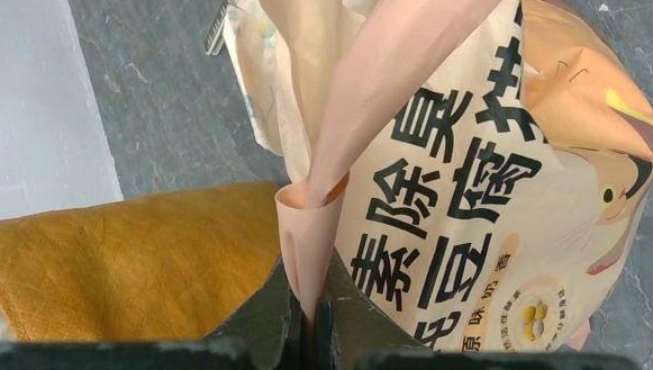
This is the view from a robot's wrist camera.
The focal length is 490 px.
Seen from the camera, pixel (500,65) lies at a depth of 14.4cm.
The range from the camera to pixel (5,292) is 15.3cm.
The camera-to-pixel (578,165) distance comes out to 16.1cm.
